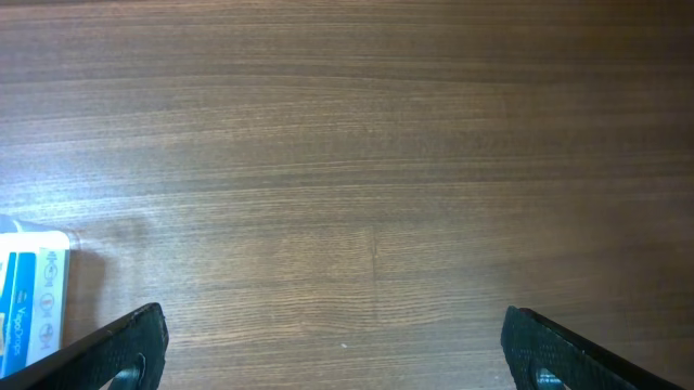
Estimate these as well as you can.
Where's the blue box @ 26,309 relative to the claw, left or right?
left

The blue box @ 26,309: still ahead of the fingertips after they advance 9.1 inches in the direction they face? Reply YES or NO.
NO

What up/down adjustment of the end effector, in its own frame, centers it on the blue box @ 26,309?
down by 5.4 inches

